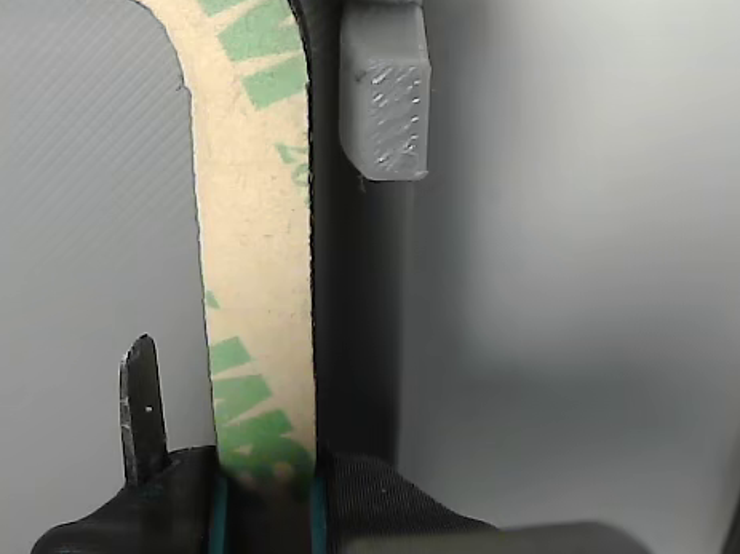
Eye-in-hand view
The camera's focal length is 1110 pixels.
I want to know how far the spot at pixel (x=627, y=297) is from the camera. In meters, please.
0.196 meters
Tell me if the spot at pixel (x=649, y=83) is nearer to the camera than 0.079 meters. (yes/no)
No
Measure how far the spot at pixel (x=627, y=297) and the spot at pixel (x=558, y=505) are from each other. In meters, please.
0.051 meters
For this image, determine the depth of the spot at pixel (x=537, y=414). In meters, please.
0.208 meters
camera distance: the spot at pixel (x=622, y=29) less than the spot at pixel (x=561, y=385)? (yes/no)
Yes
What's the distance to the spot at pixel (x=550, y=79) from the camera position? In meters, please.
0.174 meters
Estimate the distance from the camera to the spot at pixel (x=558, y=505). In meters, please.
0.221 meters
